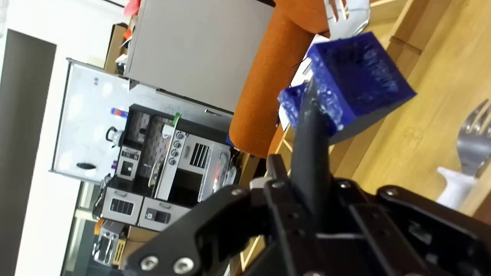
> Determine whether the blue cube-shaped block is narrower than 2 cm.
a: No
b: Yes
a
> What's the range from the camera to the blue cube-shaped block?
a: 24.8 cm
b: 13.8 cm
b
